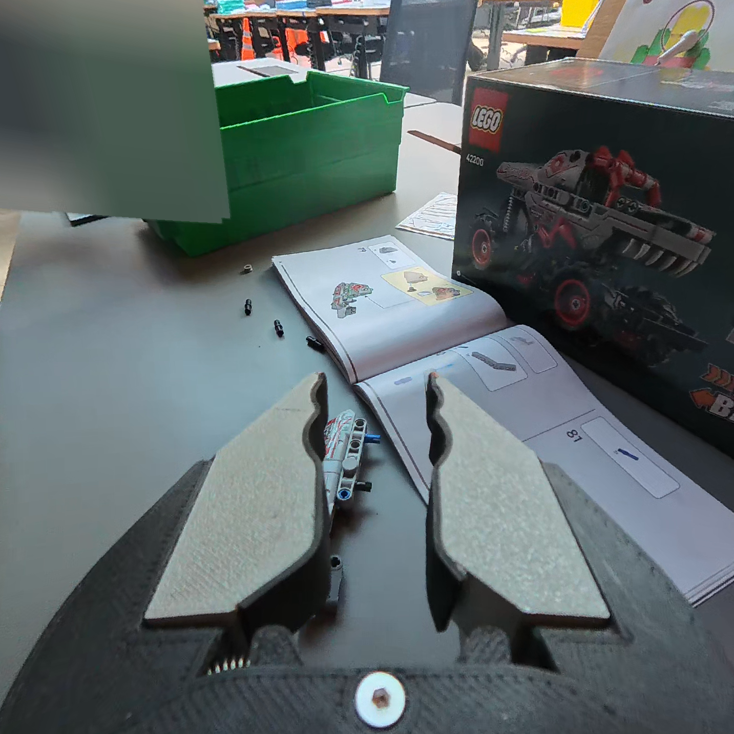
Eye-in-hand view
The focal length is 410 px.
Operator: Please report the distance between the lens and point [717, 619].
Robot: 151mm
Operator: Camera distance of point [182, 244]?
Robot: 427mm
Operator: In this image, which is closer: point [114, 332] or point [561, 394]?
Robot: point [561, 394]
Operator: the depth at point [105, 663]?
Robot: 53mm
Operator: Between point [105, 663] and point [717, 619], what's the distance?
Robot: 212mm
